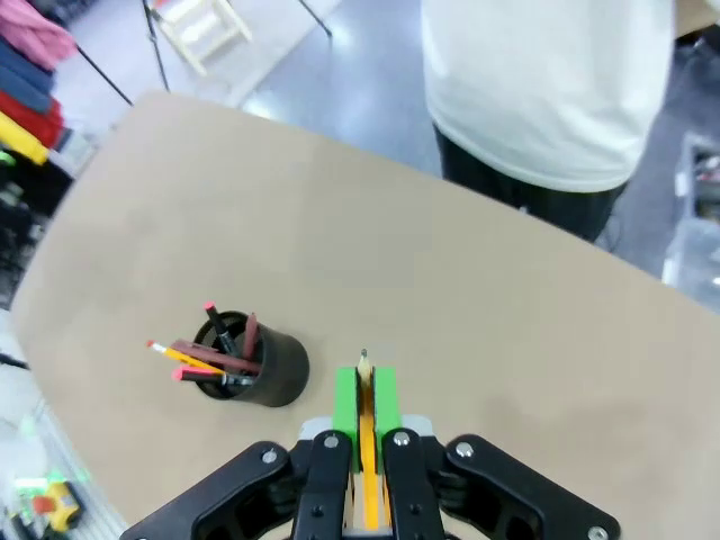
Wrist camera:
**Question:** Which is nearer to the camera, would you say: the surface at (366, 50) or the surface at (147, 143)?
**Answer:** the surface at (147, 143)

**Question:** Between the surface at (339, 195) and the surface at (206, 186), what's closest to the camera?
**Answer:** the surface at (339, 195)

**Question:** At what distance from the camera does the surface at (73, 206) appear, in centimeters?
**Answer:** 68.5 cm

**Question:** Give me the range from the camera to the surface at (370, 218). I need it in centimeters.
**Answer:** 46.8 cm

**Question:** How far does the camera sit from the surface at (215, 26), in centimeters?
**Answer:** 226.3 cm

